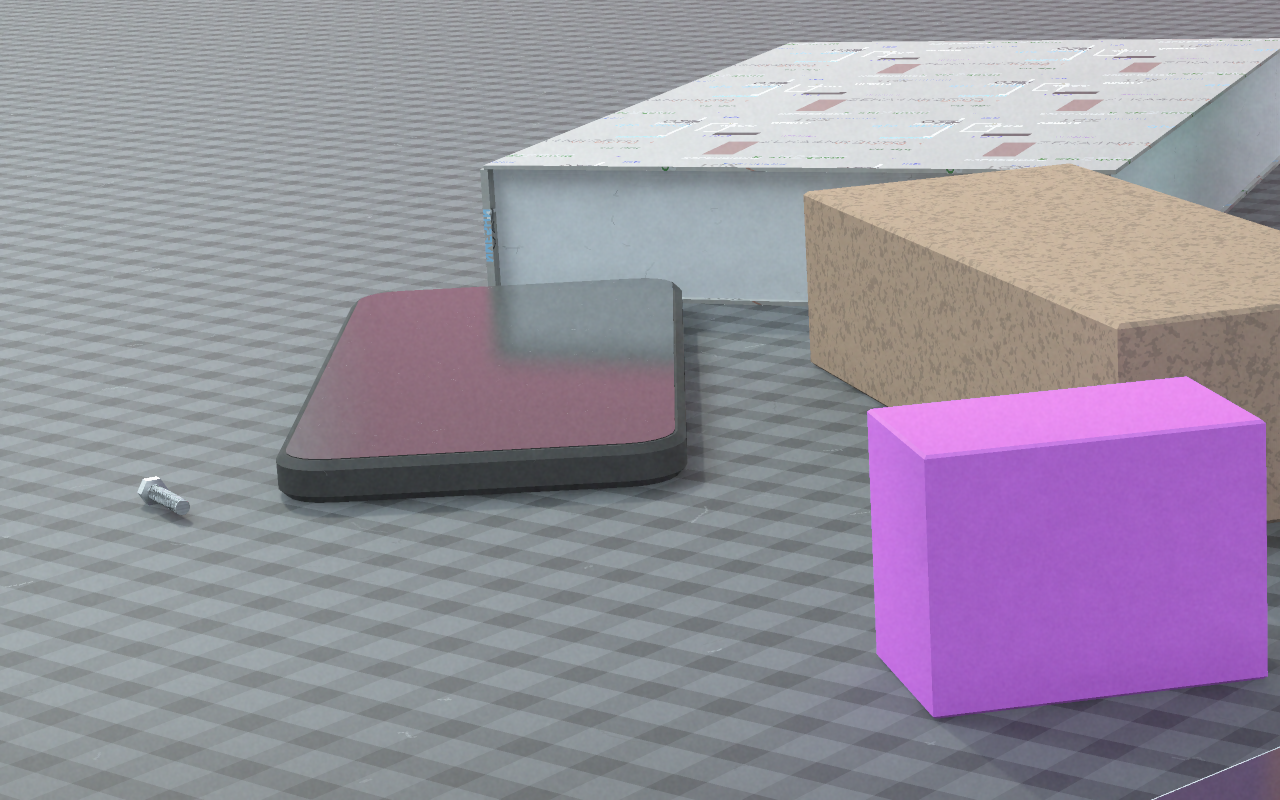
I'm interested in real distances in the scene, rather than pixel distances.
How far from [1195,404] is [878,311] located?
168mm

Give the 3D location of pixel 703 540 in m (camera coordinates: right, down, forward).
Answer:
(0.011, 0.024, 0.511)

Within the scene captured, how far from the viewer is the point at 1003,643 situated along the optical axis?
0.417 meters

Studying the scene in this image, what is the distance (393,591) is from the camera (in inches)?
19.39

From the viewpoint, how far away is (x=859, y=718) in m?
0.420

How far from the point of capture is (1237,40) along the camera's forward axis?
0.864m

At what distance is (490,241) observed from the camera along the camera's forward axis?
72.1 cm

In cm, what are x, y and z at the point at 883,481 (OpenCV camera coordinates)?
(3.5, 1.2, 43.2)

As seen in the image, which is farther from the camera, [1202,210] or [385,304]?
[385,304]

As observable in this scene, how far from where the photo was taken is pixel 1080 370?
0.501 meters

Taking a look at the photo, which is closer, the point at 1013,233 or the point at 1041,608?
the point at 1041,608

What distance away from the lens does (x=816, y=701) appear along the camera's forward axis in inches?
16.86

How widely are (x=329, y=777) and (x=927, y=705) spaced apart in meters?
0.084

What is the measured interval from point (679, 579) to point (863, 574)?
1.19 inches

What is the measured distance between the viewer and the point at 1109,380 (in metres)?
0.491

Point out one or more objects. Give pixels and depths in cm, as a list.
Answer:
- bolt (162, 496): 54.8 cm
- block (1069, 545): 41.6 cm

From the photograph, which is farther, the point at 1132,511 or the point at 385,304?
the point at 385,304

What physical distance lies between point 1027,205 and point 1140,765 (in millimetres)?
218
